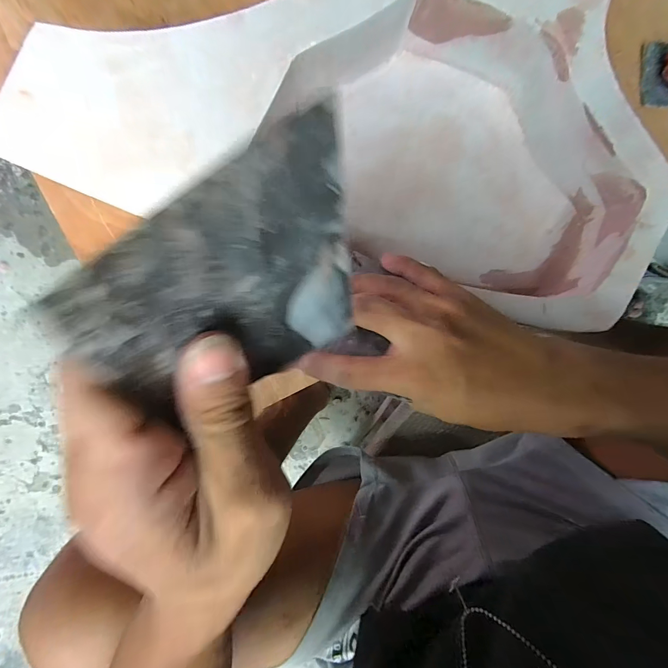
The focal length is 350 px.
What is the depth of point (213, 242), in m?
0.122
